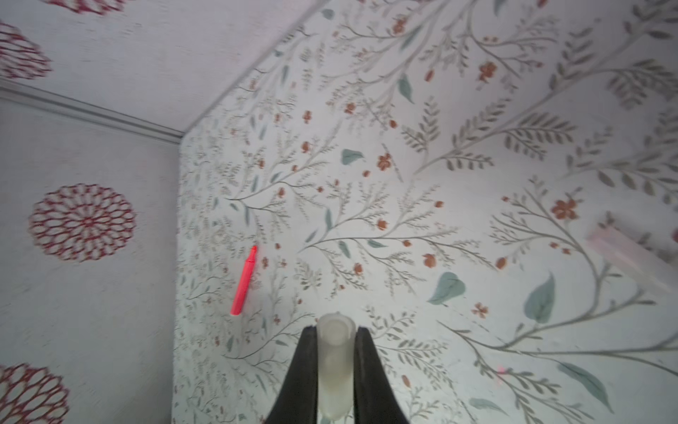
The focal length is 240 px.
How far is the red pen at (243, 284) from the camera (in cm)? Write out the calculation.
Real size ~ 11.9 cm
Edges: (234, 315), (255, 245)
Size in pixels = sqrt((255 - 234)**2 + (315 - 245)**2) = 73 px
Distance = focal length * real size / size in pixels = 240 * 11.9 / 73 = 39.1 cm
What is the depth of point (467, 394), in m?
0.184
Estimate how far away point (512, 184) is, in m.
0.176
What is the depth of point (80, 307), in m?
0.527
